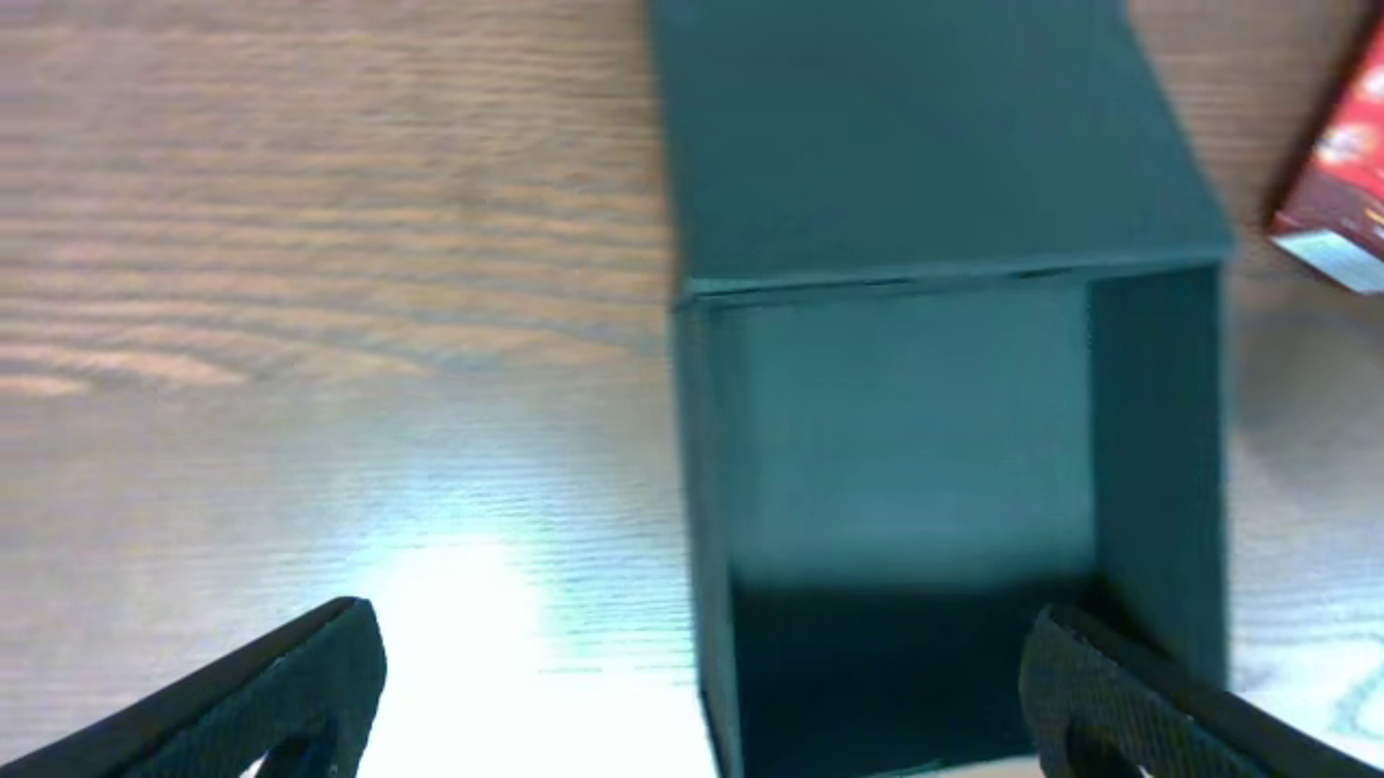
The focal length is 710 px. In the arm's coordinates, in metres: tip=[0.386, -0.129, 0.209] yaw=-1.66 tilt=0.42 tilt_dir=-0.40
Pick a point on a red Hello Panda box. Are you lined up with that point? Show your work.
Red Hello Panda box: pixel (1328, 219)
Where the gripper would land: (628, 440)
Error right in the image ~ 0.322 m
Error up in the image ~ 0.103 m
Image right, in the arm's axes = (cos(yaw), sin(yaw)) = (cos(-1.66), sin(-1.66)) = (-0.089, -0.996)
Image up, in the arm's axes = (-sin(yaw), cos(yaw)) = (0.996, -0.089)
Move = error right * image right + error up * image up = 0.322 * (-0.089, -0.996) + 0.103 * (0.996, -0.089) = (0.074, -0.330) m
Goal = tip + move = (0.386, -0.129) + (0.074, -0.330) = (0.460, -0.459) m
Length of the move = sqrt(0.074**2 + (-0.330)**2) = 0.338 m
Lined up (within 0.02 m)? 0.338 >= 0.02, so no
